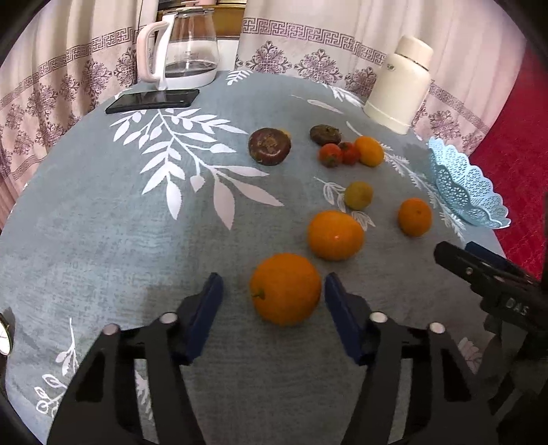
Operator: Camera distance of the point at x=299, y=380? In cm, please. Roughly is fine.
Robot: Looks like 9 centimetres.
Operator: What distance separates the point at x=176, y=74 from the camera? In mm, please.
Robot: About 315 millimetres from the camera.
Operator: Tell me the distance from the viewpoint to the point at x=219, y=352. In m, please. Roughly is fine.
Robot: The depth is 0.10 metres.
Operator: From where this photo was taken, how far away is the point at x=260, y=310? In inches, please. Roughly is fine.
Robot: Looks like 4 inches.
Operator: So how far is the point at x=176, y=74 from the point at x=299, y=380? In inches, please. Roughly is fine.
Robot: Best guess: 19 inches.
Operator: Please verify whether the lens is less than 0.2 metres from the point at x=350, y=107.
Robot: No
